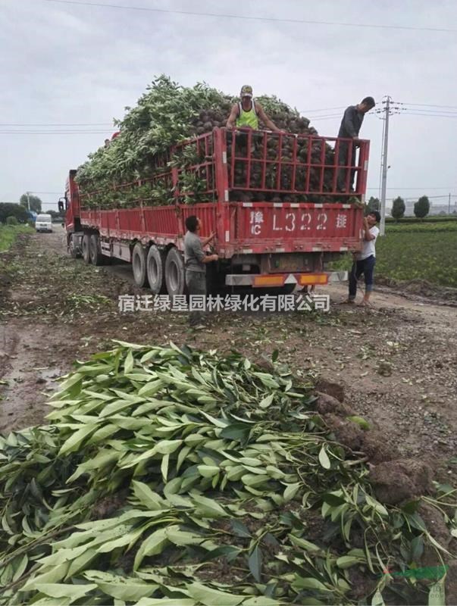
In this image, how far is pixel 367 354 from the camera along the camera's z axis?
6.09 meters

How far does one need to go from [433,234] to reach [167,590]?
3333 centimetres

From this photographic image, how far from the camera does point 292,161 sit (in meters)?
7.46

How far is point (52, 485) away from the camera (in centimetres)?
287

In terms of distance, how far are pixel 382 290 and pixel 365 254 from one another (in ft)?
9.70

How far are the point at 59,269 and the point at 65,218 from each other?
19.1 ft

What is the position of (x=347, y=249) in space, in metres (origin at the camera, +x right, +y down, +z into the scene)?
(2.01, -0.90, 8.16)

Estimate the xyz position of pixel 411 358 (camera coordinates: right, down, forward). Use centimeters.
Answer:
(222, 67, 586)

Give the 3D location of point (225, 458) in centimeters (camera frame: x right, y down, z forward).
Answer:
(-2, 85, 263)

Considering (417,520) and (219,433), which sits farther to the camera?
(219,433)

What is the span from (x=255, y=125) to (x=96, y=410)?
6008 mm

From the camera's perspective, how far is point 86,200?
616 inches

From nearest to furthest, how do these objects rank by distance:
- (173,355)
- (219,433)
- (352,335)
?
(219,433) < (173,355) < (352,335)

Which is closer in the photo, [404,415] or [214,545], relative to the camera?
[214,545]

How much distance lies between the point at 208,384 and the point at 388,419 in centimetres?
185

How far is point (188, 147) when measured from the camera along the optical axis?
774 centimetres

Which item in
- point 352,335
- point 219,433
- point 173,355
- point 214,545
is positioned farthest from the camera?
point 352,335

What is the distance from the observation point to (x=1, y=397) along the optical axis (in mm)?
4930

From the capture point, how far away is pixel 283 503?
7.94 feet

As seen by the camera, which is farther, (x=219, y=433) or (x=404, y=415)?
(x=404, y=415)

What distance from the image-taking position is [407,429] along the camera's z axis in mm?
4074

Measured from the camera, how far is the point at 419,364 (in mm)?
5633

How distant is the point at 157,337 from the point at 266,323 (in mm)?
1782
